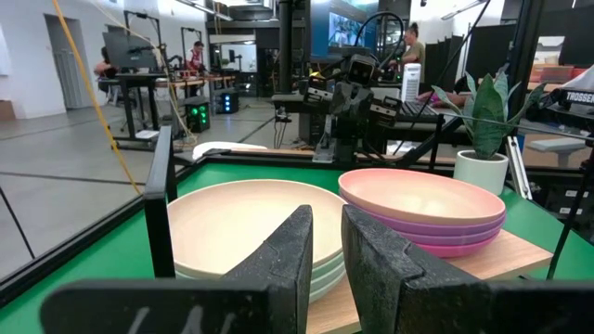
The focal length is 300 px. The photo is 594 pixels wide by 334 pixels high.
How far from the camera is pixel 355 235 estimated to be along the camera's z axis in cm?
8.6

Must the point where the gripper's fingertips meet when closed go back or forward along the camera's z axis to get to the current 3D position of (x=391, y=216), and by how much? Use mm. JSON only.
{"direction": "forward", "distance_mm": 195}

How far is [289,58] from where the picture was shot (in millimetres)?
1126

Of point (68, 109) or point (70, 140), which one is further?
point (68, 109)

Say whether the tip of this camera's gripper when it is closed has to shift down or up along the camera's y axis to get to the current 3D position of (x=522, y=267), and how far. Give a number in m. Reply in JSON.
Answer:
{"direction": "down", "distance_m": 0.086}

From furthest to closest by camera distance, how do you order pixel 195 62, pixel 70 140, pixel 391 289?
pixel 195 62
pixel 70 140
pixel 391 289

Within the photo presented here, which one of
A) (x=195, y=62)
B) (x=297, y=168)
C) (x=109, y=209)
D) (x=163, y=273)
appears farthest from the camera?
(x=195, y=62)

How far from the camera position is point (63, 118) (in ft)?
17.588

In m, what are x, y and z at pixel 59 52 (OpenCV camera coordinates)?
(-4.361, -2.142, 5.410)

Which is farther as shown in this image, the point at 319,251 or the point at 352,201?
the point at 352,201

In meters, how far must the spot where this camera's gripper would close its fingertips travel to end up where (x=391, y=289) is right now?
0.048

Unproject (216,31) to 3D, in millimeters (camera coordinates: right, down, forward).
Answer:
(-1528, -2566, 5520)

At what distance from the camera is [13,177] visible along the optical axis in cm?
296.5

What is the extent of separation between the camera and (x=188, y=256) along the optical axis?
0.269 m

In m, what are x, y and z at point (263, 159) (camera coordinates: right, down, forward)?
(-0.096, -0.029, 0.798)

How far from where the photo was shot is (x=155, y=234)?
6.09 inches

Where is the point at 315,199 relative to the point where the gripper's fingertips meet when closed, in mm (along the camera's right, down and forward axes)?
(9, 17, 253)

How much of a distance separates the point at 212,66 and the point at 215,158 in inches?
209.95

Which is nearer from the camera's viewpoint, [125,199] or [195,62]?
[125,199]

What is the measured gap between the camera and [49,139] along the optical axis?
171.28 inches

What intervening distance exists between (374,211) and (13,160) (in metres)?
4.617

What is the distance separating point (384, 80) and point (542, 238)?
403 mm

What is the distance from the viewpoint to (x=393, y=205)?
41.4cm

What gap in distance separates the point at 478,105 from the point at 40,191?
11.173 feet

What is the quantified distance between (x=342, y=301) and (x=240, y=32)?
5.886m

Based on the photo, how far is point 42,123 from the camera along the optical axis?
5153mm

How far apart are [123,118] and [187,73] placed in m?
1.241
